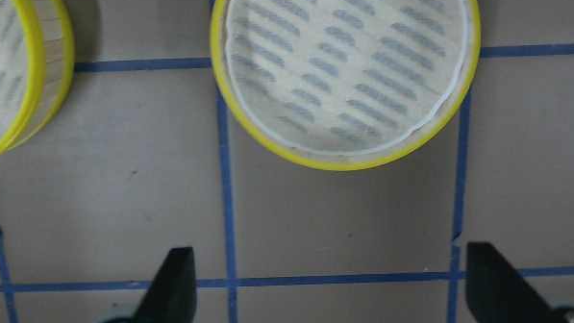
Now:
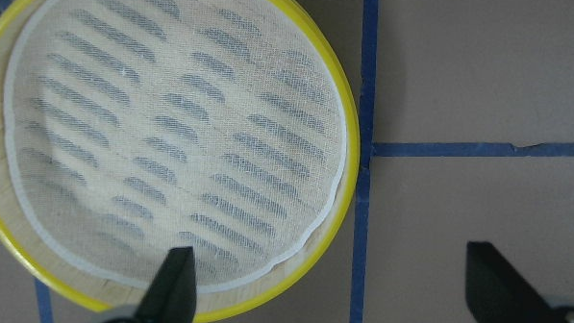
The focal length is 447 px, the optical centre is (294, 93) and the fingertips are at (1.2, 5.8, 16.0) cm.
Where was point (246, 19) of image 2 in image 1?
out of view
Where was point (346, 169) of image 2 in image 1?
[469, 54]
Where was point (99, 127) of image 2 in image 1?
[286, 37]
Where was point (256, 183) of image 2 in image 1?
[396, 74]
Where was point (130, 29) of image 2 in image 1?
out of view
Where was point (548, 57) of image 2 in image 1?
out of view
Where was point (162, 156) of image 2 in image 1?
[329, 56]
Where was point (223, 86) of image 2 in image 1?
[375, 2]
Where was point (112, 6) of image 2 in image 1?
out of view
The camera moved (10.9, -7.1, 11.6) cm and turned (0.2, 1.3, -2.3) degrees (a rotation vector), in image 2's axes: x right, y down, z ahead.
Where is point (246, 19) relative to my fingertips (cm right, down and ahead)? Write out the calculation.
Match in image 1: out of view, so can't triangulate
Estimated depth ≈ 26.8 cm
Right of the camera = (x - centre x) · depth / focal length = (246 - 294) · 26.8 / 447 = -2.9 cm
Down from the camera = (y - centre y) · depth / focal length = (19 - 93) · 26.8 / 447 = -4.4 cm
Offset = (right, down, depth) - fingertips = (-2.9, -4.4, 26.8) - (1.2, 5.8, 16.0) = (-4.1, -10.2, 10.8) cm
Is that point where the fingertips would close? no
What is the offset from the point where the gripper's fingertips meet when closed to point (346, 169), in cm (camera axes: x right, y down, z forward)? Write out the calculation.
Match in image 1: (469, 54)
Lens distortion: small
With the camera's turn undone = (469, 54) rotated by (-0.2, -1.3, 2.3) degrees = (459, 63)
Parallax in x = 459 - 346 = 113 px
Pixels from centre = 459 - 294 = 165 px
Depth = (focal length · move right - pixels from centre · move ahead) / parallax = (447 · 10.9 - 165 · 11.6) / 113 = (4872.3 - 1914) / 113 = 2958.3 / 113 = 26.2 cm
Right of the camera = (x - centre x) · depth / focal length = (346 - 294) · 26.2 / 447 = 3.0 cm
Down from the camera = (y - centre y) · depth / focal length = (169 - 93) · 26.2 / 447 = 4.5 cm
Offset = (right, down, depth) - fingertips = (3.0, 4.5, 26.2) - (1.2, 5.8, 16.0) = (1.8, -1.3, 10.2) cm
Is that point where the fingertips would close? no
